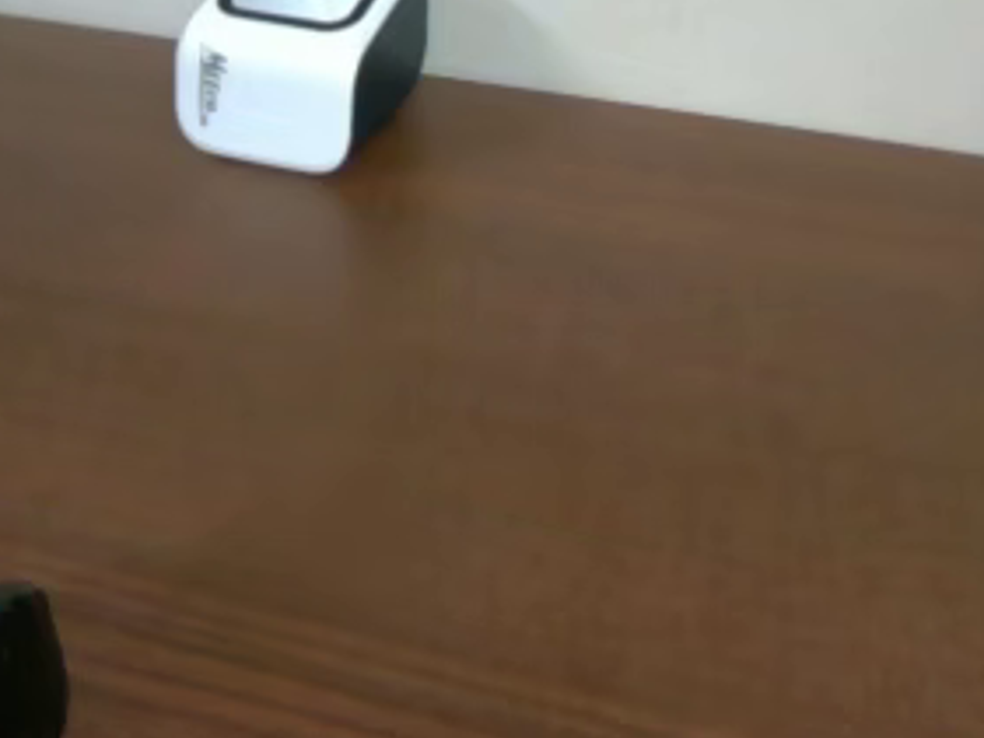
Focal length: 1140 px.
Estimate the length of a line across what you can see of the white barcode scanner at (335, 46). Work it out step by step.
True size ≈ 11.9 cm
Opposite edges: (192, 23), (423, 61)
Size in pixels = √((423 − 192)² + (61 − 23)²) = 234 px
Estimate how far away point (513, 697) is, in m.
0.295
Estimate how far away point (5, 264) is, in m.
0.452
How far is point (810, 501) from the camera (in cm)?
37.0
